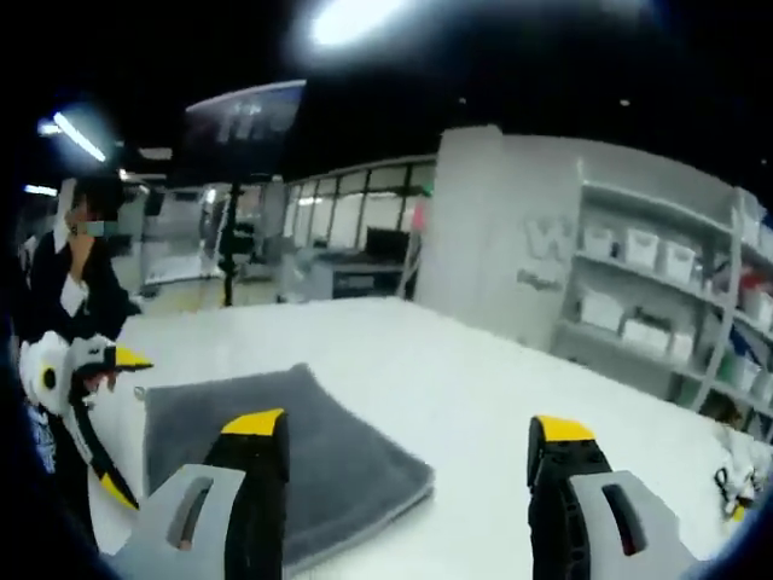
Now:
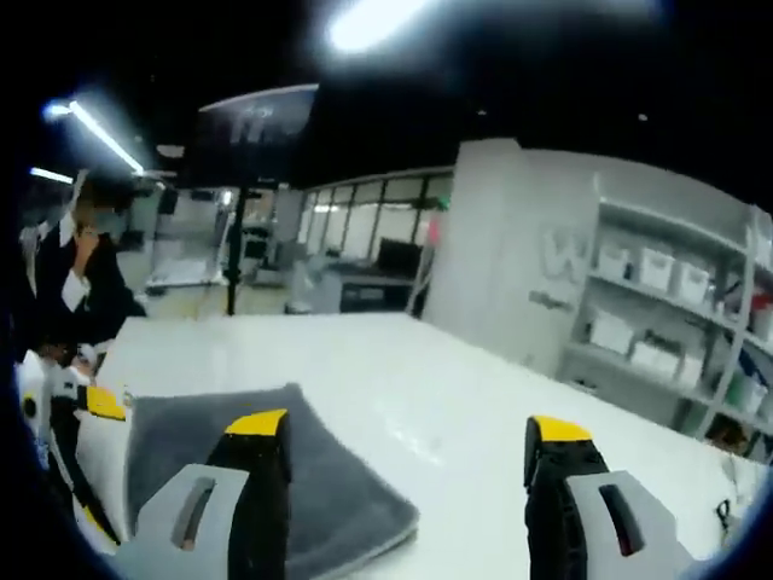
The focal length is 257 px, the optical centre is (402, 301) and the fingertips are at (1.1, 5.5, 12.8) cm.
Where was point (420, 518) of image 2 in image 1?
[436, 477]
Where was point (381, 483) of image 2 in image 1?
[398, 449]
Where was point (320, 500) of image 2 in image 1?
[339, 470]
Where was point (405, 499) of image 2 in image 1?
[421, 462]
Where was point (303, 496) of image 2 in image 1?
[324, 466]
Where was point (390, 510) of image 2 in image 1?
[407, 472]
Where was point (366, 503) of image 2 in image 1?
[385, 467]
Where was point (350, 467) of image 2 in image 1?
[368, 436]
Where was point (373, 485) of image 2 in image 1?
[391, 450]
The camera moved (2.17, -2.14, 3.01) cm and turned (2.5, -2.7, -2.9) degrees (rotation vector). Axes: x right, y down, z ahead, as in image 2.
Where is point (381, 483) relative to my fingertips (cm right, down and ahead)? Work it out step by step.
In image 1: (398, 449)
Lens distortion: too large to triangulate
Depth by eye ≈ 27.4 cm
Right of the camera ≈ -2.8 cm
Down from the camera ≈ 23.9 cm
Offset = (right, down, depth) - fingertips = (-2.8, 23.9, 27.4) - (1.1, 5.5, 12.8) = (-3.9, 18.4, 14.6) cm
Is that point where the fingertips would close? no
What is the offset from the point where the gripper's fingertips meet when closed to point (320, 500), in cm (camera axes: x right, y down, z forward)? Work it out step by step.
In image 1: (339, 470)
Lens distortion: too large to triangulate
Depth by eye ≈ 22.3 cm
Right of the camera ≈ -9.6 cm
Down from the camera ≈ 23.4 cm
Offset = (right, down, depth) - fingertips = (-9.6, 23.4, 22.3) - (1.1, 5.5, 12.8) = (-10.7, 17.9, 9.5) cm
Is that point where the fingertips would close? no
